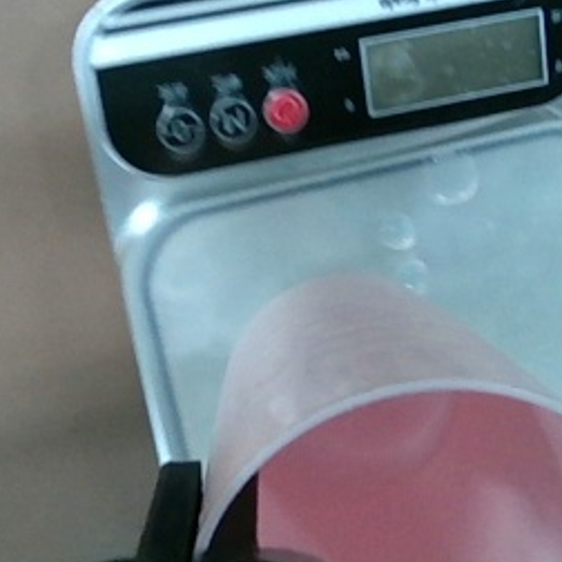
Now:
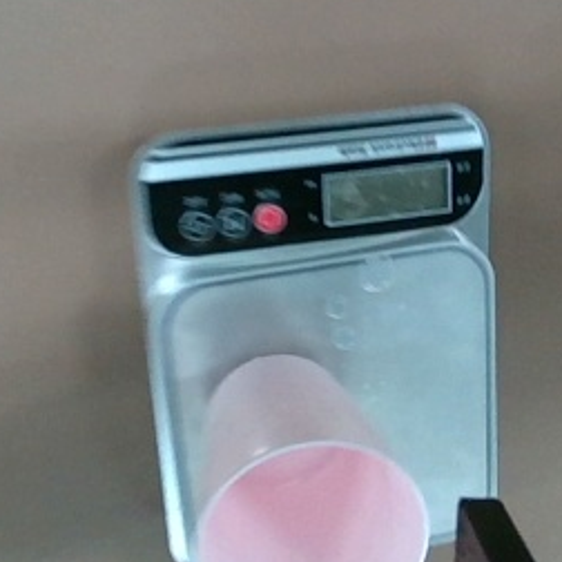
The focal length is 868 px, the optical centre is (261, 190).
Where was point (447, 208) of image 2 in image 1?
[541, 78]
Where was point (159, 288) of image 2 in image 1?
[132, 227]
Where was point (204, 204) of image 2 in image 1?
[186, 94]
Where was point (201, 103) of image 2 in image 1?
out of view
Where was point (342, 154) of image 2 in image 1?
[384, 7]
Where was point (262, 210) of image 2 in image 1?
[274, 99]
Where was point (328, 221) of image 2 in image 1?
[373, 110]
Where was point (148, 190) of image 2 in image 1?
[98, 80]
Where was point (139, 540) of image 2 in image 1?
out of view
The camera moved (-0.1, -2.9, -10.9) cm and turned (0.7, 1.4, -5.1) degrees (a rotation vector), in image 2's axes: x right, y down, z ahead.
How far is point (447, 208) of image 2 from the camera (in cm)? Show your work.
Same point in image 1: (541, 78)
Lens distortion: small
With the camera's turn undone = (541, 78) rotated by (-0.7, -1.4, 5.1) degrees = (526, 114)
Shift in y = 114 - 208 = -94 px
Pixels from centre = 114 - 190 = -76 px
Depth = (focal length * move down - pixels from centre * move ahead) / shift = (868 * (-2.9) - (-76) * (-10.9)) / (-94) = (-2517.2 - 828.4) / (-94) = -3345.6 / (-94) = 35.6 cm
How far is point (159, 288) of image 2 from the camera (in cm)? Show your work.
Same point in image 1: (132, 227)
Lens distortion: small
With the camera's turn undone = (132, 227) rotated by (-0.7, -1.4, 5.1) degrees = (107, 225)
Shift in y = 225 - 288 = -63 px
Pixels from centre = 225 - 190 = 35 px
Depth = (focal length * move down - pixels from centre * move ahead) / shift = (868 * (-2.9) - 35 * (-10.9)) / (-63) = (-2517.2 - (-381.5)) / (-63) = -2135.7 / (-63) = 33.9 cm
